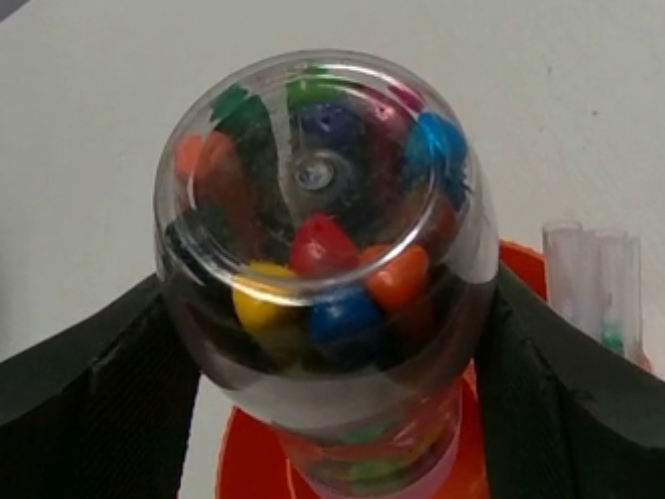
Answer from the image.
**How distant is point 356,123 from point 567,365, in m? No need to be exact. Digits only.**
0.05

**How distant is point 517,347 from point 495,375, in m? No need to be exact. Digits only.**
0.02

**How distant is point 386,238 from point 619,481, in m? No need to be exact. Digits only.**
0.05

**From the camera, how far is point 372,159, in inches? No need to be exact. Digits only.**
4

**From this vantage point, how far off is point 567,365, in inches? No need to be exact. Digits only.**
4

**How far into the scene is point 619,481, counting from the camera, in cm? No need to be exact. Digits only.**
6

